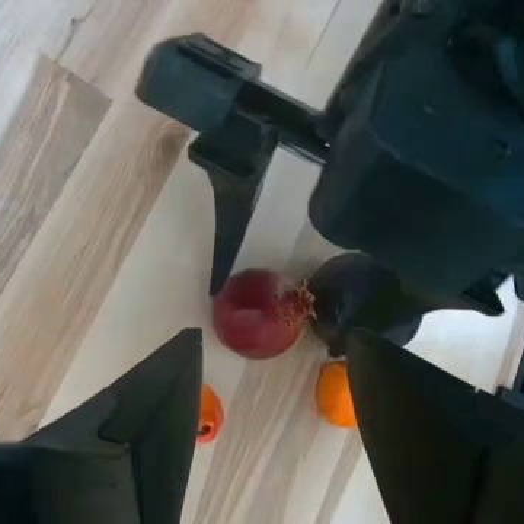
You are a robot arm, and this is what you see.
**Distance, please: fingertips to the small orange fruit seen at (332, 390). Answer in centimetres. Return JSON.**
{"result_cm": 18.1}

